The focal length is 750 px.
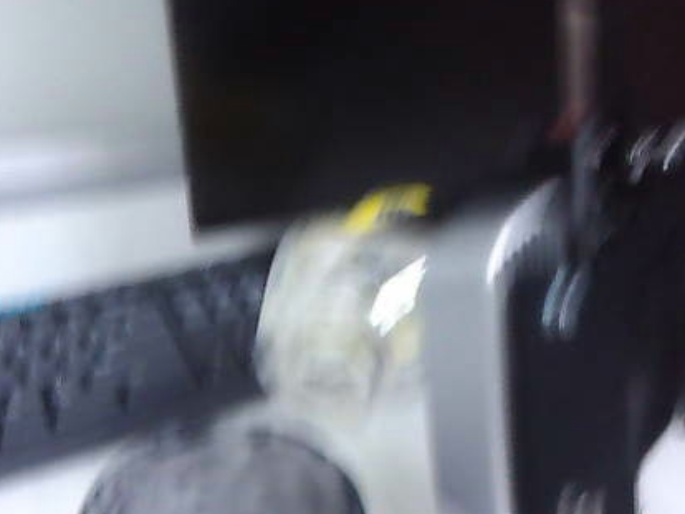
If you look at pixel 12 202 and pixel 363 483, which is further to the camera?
pixel 12 202

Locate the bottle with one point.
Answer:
(338, 308)

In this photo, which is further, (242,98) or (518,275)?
(242,98)

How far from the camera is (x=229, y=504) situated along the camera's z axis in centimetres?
23.6

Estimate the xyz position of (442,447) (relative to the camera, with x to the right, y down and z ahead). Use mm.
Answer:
(21, 41, 161)

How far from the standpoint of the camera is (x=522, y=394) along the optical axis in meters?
0.148

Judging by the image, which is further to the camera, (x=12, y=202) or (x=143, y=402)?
(x=12, y=202)

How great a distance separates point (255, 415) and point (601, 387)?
25.5 centimetres

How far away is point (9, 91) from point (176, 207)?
0.114 metres

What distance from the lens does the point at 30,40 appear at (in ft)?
1.325

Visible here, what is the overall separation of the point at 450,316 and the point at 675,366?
7.4 cm

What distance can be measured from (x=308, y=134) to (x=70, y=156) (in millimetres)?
148

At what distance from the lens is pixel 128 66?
0.430 m

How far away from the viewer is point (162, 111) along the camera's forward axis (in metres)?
0.449

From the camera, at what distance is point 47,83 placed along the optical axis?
1.366 ft

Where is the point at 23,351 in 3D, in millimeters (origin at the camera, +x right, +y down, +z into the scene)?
(-170, 50, 390)

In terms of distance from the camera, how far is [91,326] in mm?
411

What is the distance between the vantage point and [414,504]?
1.079 feet
